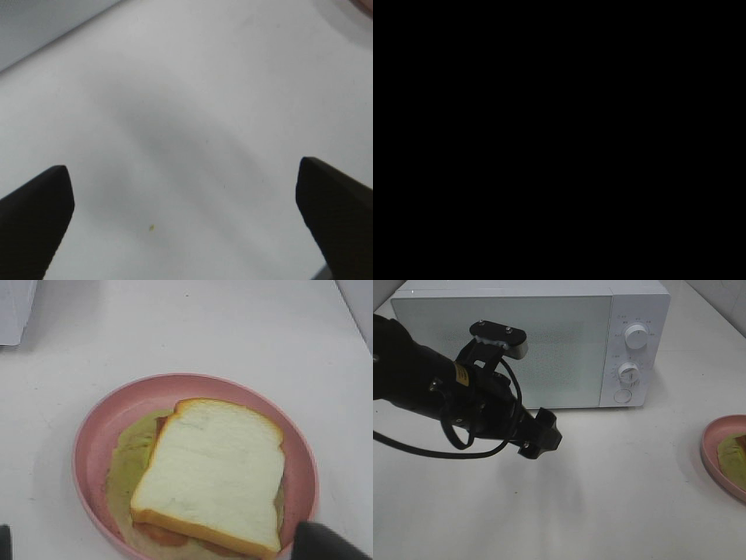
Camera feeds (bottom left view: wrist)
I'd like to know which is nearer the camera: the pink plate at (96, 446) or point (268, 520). point (268, 520)
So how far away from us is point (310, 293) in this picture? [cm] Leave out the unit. 66.2
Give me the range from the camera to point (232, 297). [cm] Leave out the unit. 63.3
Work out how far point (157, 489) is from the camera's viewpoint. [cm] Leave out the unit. 36.1
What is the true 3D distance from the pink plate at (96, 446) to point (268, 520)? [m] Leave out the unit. 0.166
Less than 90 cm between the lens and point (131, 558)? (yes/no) Yes.
